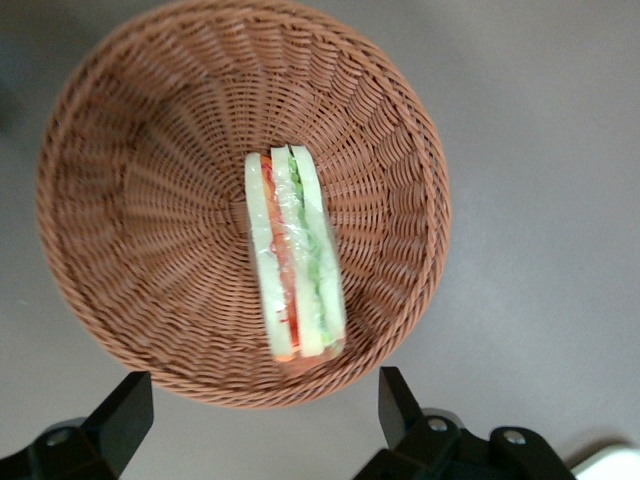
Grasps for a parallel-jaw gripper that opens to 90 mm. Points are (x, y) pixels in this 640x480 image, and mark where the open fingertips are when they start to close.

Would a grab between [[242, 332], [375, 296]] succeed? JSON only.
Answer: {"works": true}

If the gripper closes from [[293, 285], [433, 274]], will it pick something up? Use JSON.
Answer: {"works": false, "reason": "finger_hits_object"}

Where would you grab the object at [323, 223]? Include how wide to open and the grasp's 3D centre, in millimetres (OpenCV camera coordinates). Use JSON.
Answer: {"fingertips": [[241, 326], [371, 280]], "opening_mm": 87, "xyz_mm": [-11, 36, 238]}

